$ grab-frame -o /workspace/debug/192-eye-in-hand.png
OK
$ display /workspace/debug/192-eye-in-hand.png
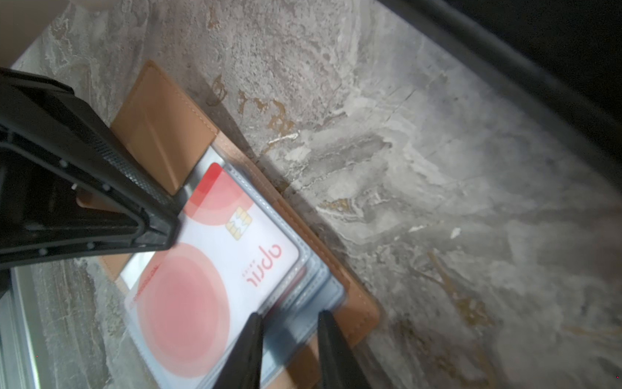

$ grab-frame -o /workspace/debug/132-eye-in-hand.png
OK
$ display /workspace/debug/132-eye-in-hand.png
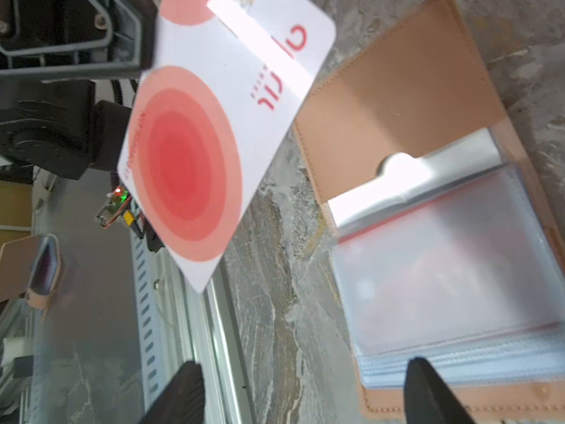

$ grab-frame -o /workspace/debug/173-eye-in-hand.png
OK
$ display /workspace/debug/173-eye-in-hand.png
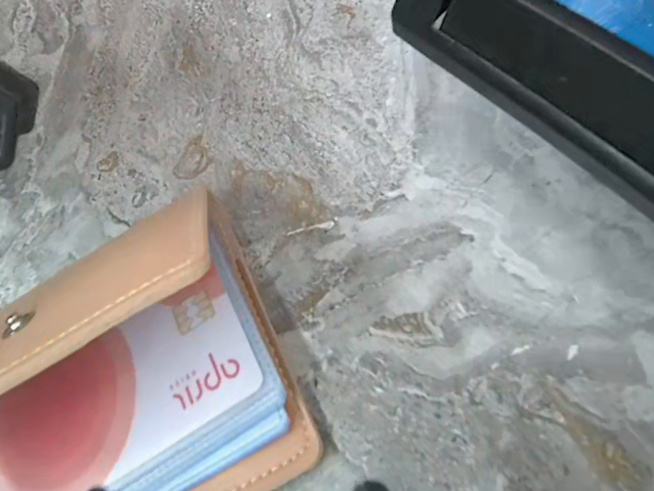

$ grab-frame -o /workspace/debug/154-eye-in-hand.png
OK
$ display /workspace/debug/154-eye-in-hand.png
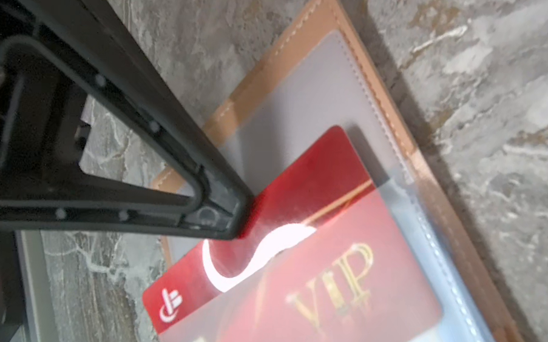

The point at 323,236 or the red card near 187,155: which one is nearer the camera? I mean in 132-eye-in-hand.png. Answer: Looks like the red card near 187,155.
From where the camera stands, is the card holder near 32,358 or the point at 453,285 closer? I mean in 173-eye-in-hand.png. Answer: Looks like the card holder near 32,358.
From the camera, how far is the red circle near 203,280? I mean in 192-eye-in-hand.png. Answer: Somewhere near 10.6 centimetres.
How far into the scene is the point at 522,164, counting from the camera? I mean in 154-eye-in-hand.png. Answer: Estimated at 8.6 centimetres.
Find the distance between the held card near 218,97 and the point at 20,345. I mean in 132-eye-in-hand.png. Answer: approx 79.0 centimetres
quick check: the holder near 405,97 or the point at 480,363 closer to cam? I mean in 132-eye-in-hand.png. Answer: The nearer one is the point at 480,363.
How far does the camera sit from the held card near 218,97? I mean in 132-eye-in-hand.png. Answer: Its depth is about 9.3 centimetres.
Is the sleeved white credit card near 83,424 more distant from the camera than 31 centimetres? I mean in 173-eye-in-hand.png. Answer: nope
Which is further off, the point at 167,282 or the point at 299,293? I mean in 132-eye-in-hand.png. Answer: The point at 167,282 is the more distant one.
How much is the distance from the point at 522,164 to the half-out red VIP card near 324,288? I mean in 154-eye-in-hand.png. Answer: That's roughly 5.5 centimetres.
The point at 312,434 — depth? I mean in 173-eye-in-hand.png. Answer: Somewhere near 18.0 centimetres.
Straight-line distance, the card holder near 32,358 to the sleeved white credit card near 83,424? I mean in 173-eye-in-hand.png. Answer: Somewhere around 4.8 centimetres.
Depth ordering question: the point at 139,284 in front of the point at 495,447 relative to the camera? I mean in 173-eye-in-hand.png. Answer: yep
